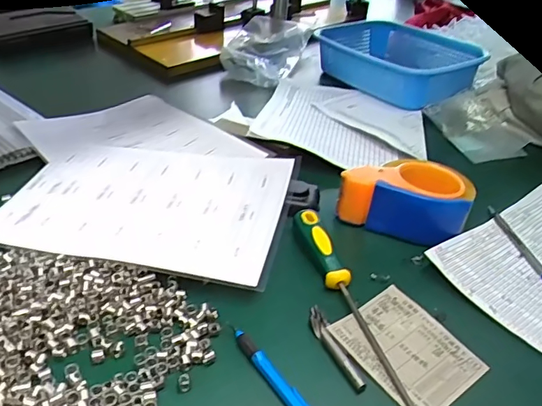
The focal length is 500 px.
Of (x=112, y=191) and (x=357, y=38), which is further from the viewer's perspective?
(x=357, y=38)

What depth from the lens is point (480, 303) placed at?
1.587 feet

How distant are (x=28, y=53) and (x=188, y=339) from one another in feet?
2.861

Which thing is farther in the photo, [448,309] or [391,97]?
[391,97]

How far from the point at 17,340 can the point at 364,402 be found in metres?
0.282

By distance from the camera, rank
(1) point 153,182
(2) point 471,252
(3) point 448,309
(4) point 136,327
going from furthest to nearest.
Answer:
(1) point 153,182 → (2) point 471,252 → (3) point 448,309 → (4) point 136,327

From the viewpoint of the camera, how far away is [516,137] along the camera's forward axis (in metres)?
0.778

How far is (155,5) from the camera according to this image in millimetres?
1204

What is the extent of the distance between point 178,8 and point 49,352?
0.978 meters

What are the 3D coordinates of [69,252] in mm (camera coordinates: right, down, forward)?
(-197, 48, 491)

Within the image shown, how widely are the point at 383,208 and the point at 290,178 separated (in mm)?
115

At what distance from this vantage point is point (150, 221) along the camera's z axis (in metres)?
0.523

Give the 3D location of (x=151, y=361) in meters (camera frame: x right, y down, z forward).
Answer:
(-0.095, 0.127, 0.402)

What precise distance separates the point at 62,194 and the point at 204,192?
16.1cm

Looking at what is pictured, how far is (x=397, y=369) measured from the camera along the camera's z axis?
1.368ft

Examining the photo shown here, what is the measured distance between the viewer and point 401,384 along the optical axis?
403mm

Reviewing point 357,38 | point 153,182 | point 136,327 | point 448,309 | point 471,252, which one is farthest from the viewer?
point 357,38

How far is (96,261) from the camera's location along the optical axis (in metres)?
0.482

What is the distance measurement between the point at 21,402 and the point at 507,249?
1.647 feet

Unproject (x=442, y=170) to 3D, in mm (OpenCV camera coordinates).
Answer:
(201, -38, 588)

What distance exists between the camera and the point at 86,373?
0.391 m

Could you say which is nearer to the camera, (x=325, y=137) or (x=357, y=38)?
(x=325, y=137)

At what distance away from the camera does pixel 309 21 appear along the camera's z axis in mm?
1276
